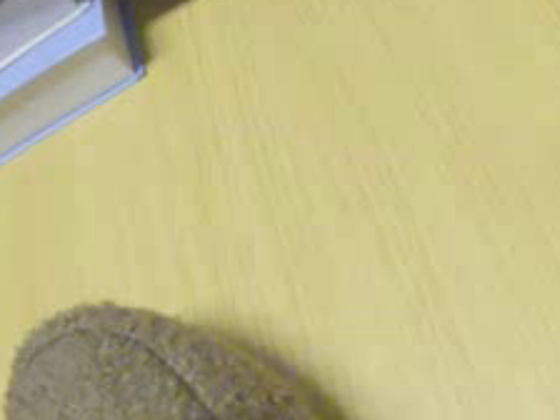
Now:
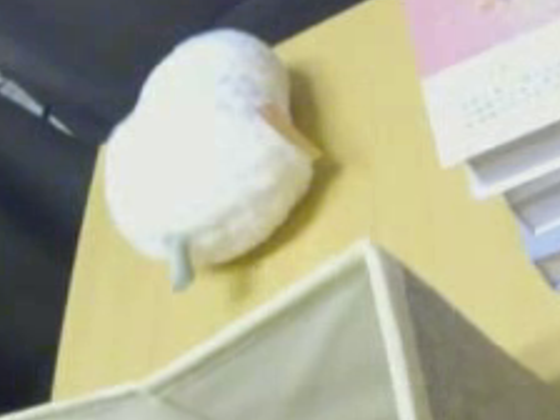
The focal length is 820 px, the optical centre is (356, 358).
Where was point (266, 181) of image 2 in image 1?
out of view
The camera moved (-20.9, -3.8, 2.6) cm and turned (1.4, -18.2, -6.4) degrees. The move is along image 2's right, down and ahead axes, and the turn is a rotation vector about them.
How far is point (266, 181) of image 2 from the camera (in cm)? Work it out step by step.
Same point in image 1: out of view, so can't triangulate
Depth by eye ≈ 48.8 cm
